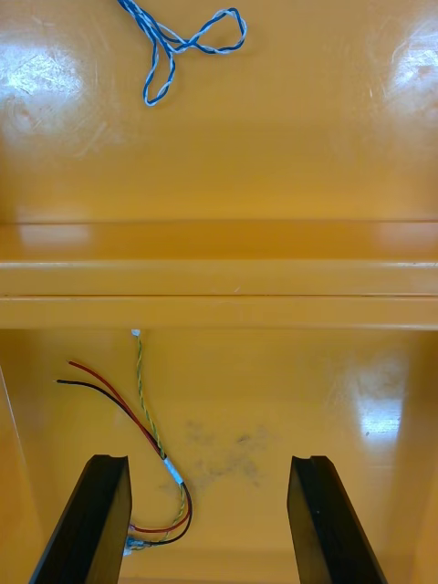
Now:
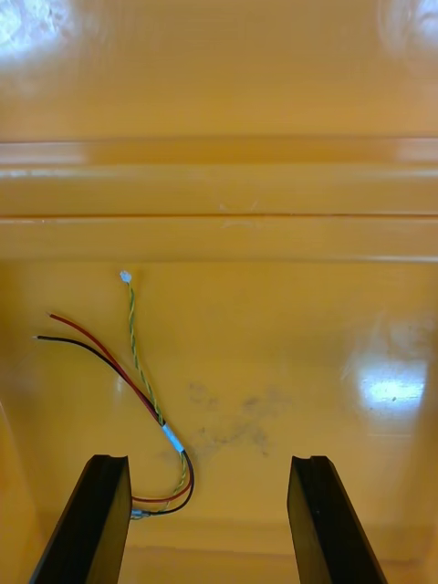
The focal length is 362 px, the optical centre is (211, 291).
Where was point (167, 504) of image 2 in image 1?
[167, 534]
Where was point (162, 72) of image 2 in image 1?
[169, 173]
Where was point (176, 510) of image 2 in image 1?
[176, 540]
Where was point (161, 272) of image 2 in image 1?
[165, 326]
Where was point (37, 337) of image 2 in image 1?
[57, 381]
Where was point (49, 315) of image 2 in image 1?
[68, 362]
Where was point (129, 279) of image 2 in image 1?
[138, 333]
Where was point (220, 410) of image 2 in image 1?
[215, 445]
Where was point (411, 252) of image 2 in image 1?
[358, 323]
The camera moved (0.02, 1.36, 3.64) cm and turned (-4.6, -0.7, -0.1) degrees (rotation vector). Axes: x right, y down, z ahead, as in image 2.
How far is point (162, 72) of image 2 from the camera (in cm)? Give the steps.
Match in image 1: (169, 173)
Lens distortion: small
Corrected for the turn = (169, 173) rotated by (4.6, 0.7, 0.1) degrees = (173, 140)
Shift in y = 140 - 72 = 68 px
Pixels from centre = 140 - 291 = -151 px
Depth = (focal length × move down - pixels from centre × move ahead) / shift = (362 × 1.36 - (-151) × 3.64) / 68 = (492.32 - (-549.64)) / 68 = 1041.96 / 68 = 15.3 cm
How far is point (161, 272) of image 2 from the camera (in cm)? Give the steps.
Match in image 1: (165, 326)
Lens distortion: small
Corrected for the turn = (165, 326) rotated by (4.6, 0.7, 0.1) degrees = (170, 297)
Shift in y = 297 - 272 = 25 px
Pixels from centre = 297 - 291 = 6 px
Depth = (focal length × move down - pixels from centre × move ahead) / shift = (362 × 1.36 - 6 × 3.64) / 25 = (492.32 - 21.84) / 25 = 470.48 / 25 = 18.8 cm
